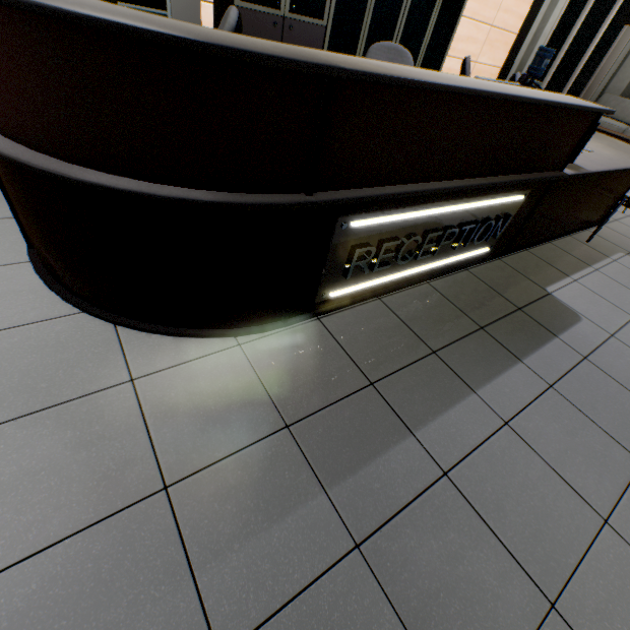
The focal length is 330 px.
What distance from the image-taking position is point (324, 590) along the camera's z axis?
3.43ft

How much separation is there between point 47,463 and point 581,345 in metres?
3.01

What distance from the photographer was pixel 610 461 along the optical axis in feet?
5.28

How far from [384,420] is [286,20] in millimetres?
4041

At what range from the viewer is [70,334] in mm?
1526

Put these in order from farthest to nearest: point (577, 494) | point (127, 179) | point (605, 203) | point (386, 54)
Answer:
1. point (605, 203)
2. point (386, 54)
3. point (577, 494)
4. point (127, 179)

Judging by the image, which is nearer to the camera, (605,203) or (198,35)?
(198,35)

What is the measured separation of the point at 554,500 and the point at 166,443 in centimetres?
165

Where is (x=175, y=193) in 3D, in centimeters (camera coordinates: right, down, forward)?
(-47, -41, 110)

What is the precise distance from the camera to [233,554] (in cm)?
107

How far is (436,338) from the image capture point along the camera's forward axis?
2006 millimetres

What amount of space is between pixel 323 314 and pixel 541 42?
27.0 ft

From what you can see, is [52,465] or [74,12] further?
[52,465]

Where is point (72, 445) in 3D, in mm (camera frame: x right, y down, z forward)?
(-890, 480, 1199)

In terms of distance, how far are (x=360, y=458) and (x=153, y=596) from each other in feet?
2.67

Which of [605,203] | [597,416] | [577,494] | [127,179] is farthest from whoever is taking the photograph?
[605,203]

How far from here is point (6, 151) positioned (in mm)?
1076

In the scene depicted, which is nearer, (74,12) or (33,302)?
(74,12)

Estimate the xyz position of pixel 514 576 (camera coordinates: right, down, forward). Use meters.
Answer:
(0.72, 0.94, 1.18)

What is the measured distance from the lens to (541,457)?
155cm

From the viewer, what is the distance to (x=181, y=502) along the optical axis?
114 cm

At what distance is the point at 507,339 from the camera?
2.13 m

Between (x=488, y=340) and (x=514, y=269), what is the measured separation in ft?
3.76
